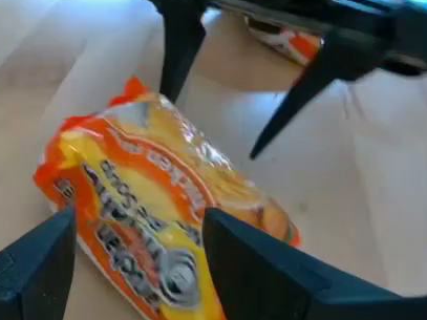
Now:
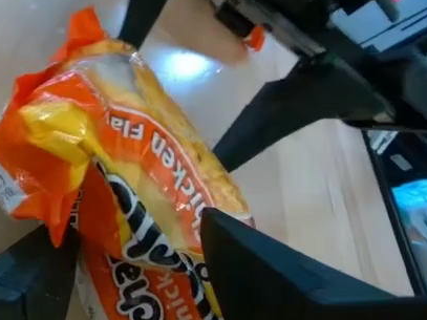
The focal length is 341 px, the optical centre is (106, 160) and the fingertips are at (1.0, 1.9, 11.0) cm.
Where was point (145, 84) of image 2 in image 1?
[156, 120]
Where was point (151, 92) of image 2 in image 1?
[159, 125]
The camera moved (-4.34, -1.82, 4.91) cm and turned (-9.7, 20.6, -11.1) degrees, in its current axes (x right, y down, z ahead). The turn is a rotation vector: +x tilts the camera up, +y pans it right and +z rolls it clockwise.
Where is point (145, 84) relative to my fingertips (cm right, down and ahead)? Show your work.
Same point in image 1: (156, 120)
Lens distortion: small
Without the rotation = (156, 120) rotated by (9.7, -20.6, 11.1) degrees = (45, 58)
Parallax in x = 45 - 145 = -100 px
Pixels from centre = 45 - 106 = -61 px
Depth = (focal length * move right - pixels from centre * move ahead) / parallax = (341 * (-4.34) - (-61) * 4.91) / (-100) = (-1479.94 - (-299.51)) / (-100) = -1180.43 / (-100) = 11.8 cm
Right of the camera = (x - centre x) * depth / focal length = (145 - 106) * 11.8 / 341 = 1.3 cm
Down from the camera = (y - centre y) * depth / focal length = (84 - 160) * 11.8 / 341 = -2.6 cm
Offset = (right, down, depth) - fingertips = (1.3, -2.6, 11.8) - (1.0, 1.9, 11.0) = (0.3, -4.5, 0.8) cm
If I closed now, would that point be between the fingertips? no
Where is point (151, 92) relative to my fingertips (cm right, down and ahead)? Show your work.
Same point in image 1: (159, 125)
Lens distortion: small
Without the rotation = (159, 125) rotated by (9.7, -20.6, 11.1) degrees = (47, 64)
Parallax in x = 47 - 151 = -104 px
Pixels from centre = 47 - 106 = -59 px
Depth = (focal length * move right - pixels from centre * move ahead) / parallax = (341 * (-4.34) - (-59) * 4.91) / (-104) = (-1479.94 - (-289.69)) / (-104) = -1190.25 / (-104) = 11.4 cm
Right of the camera = (x - centre x) * depth / focal length = (151 - 106) * 11.4 / 341 = 1.5 cm
Down from the camera = (y - centre y) * depth / focal length = (92 - 160) * 11.4 / 341 = -2.3 cm
Offset = (right, down, depth) - fingertips = (1.5, -2.3, 11.4) - (1.0, 1.9, 11.0) = (0.5, -4.2, 0.4) cm
If I closed now, would that point be between the fingertips? no
